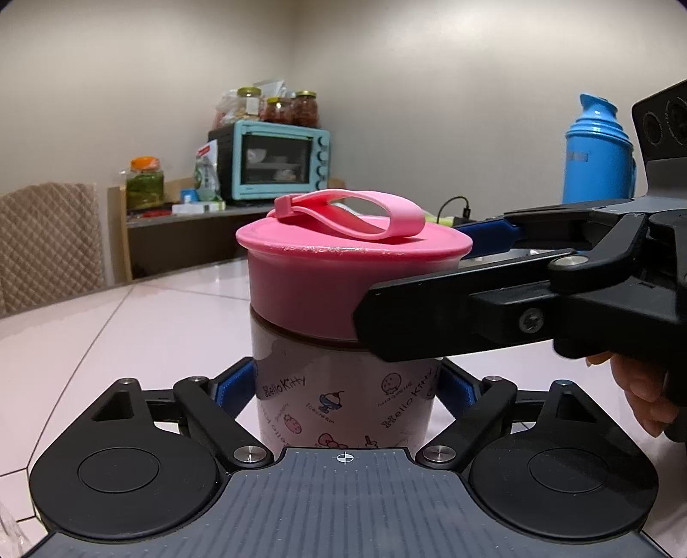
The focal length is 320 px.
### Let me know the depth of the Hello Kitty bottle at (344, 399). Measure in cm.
The depth is 9.4 centimeters.

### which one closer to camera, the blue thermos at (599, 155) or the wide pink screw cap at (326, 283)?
the wide pink screw cap

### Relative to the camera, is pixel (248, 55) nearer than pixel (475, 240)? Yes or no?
No

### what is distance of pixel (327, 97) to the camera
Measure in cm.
I'd say 124.4 centimeters.

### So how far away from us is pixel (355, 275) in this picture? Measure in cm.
Close to 8.2 centimeters.

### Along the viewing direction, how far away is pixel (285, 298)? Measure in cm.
8.9 centimeters from the camera.

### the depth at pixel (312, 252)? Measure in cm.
Close to 8.2 centimeters.

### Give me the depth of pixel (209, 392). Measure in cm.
Estimated at 9.2 centimeters.

